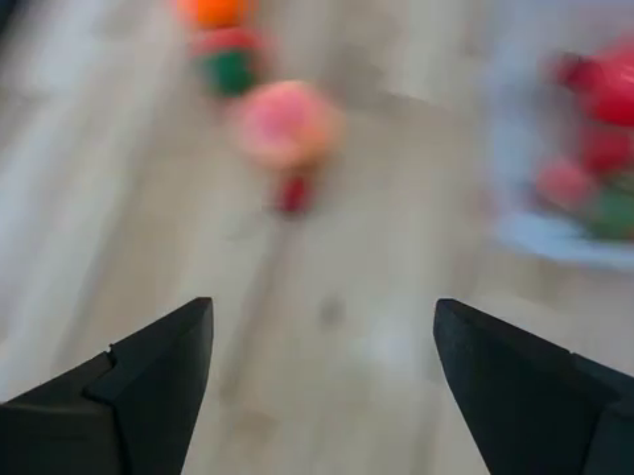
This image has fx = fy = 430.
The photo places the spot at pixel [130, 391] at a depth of six centimetres.
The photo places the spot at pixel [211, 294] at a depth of twenty-five centimetres.
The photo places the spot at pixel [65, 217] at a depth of twenty-six centimetres.
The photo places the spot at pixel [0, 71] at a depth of twenty-nine centimetres.
